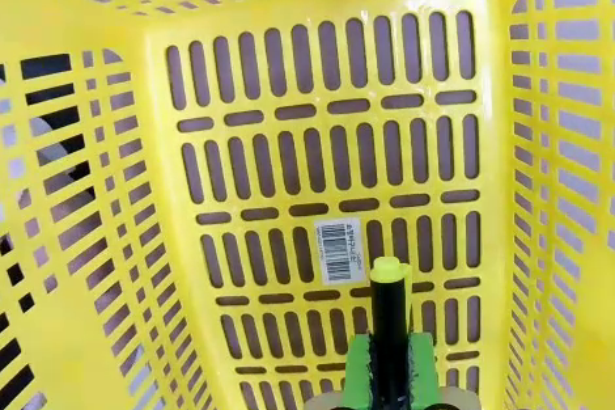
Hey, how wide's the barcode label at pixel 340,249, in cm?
2.4 centimetres.
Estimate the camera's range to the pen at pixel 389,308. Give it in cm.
14.1 centimetres.
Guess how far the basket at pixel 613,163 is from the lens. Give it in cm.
14.7 centimetres.
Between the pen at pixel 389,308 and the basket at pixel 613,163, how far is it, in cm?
9.0 centimetres.
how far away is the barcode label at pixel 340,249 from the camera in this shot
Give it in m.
0.263 metres.
